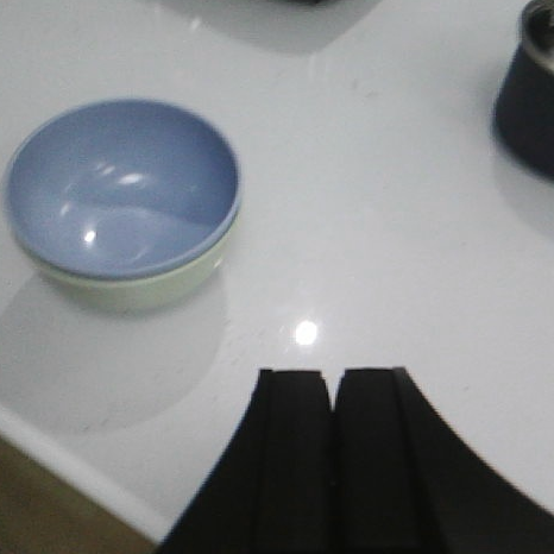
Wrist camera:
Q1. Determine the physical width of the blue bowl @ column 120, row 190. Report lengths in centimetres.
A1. 13.3 cm.

